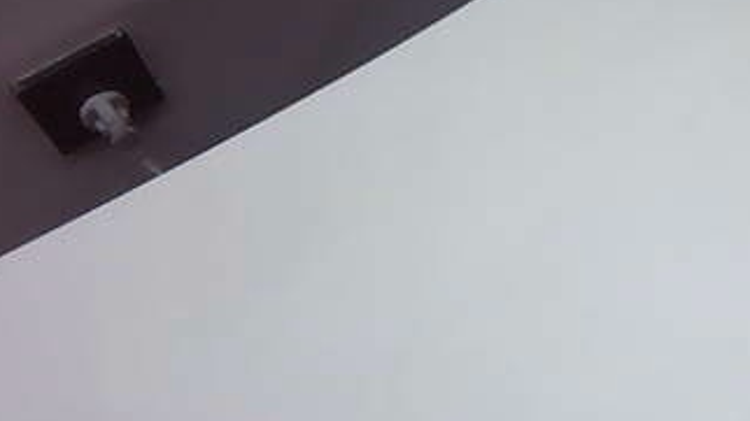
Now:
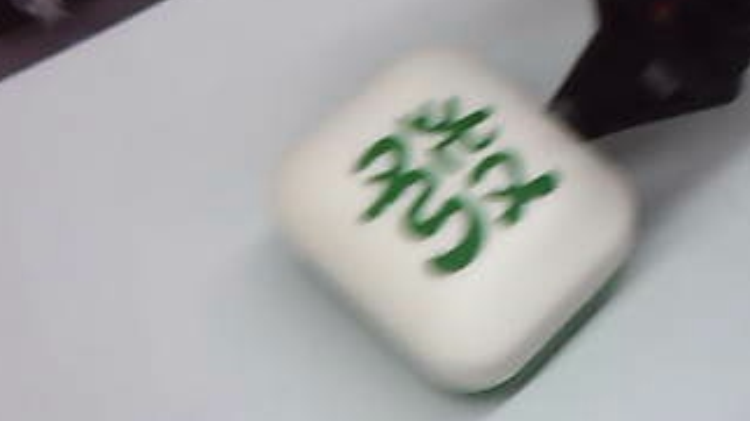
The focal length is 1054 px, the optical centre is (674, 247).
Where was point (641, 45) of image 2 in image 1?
moved
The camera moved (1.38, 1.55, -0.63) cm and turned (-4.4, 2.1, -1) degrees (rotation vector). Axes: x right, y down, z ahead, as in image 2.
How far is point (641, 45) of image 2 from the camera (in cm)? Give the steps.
Match in image 1: it moved, so can't triangulate
Depth: about 32.6 cm
